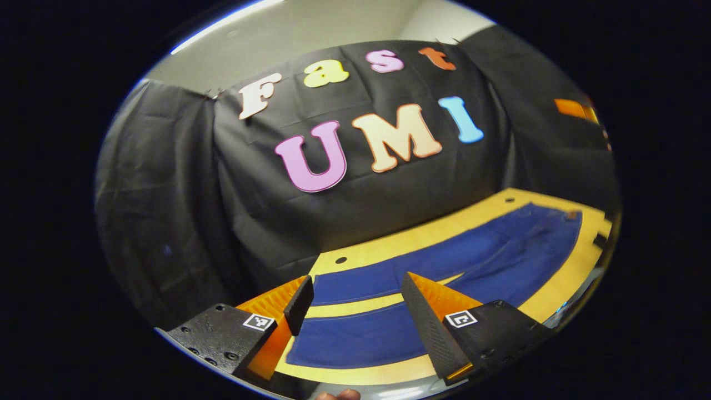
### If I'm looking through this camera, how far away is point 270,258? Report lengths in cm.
84.9 cm

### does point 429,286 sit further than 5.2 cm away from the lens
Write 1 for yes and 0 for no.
1

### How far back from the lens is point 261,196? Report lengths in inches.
30.4 in

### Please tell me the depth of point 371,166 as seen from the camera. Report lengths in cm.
73.4 cm

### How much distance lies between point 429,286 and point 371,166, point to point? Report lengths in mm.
668 mm

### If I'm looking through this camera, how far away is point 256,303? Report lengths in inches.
3.4 in

